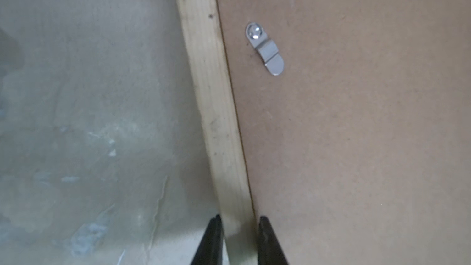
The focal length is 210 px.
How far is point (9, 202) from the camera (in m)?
0.094
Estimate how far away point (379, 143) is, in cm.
11.3
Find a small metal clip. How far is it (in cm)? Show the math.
Pixel: (262, 43)
Edge pixels: (250, 23), (281, 72)
Size in pixels = √((281 − 250)² + (72 − 23)²) = 58 px
True size ≈ 2.5 cm
Depth = focal length × true size / size in pixels = 210 × 2.5 / 58 = 9.1 cm
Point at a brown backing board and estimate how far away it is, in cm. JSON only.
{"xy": [396, 133], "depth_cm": 11.5}
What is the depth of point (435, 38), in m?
0.111
